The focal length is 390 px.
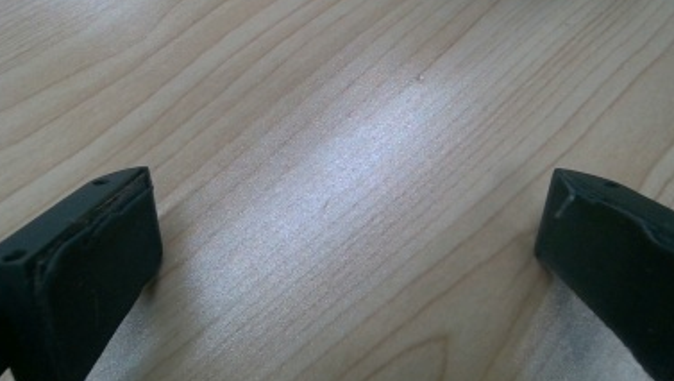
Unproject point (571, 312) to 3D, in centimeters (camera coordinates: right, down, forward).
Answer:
(5.6, 2.9, 9.4)

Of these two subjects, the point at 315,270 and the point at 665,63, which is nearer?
the point at 315,270

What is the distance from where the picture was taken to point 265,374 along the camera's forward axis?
0.09m

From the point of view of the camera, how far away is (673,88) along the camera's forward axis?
122 millimetres

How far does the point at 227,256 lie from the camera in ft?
0.31

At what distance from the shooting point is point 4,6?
0.12 metres

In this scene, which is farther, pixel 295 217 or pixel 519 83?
pixel 519 83

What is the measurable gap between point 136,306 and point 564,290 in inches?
4.03

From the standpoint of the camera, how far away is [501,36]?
12.7cm

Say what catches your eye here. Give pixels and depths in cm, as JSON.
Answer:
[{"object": "pale wood-grain worktop", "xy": [320, 108], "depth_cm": 11.2}]

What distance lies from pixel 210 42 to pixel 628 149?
0.13 m

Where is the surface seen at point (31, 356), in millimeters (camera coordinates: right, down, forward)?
(-42, 23, 52)

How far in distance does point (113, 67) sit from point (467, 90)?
0.351 ft

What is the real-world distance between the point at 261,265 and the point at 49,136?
0.07 metres

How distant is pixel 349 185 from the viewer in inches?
4.08

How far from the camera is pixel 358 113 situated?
0.11m

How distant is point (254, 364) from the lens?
8.6 cm
